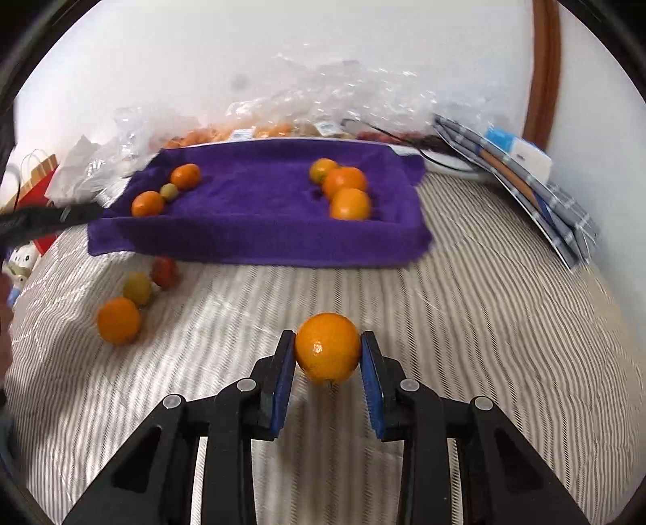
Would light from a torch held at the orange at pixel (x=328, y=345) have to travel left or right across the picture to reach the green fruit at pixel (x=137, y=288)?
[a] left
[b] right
a
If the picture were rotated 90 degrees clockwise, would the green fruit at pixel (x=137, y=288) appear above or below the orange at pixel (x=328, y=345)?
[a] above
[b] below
a
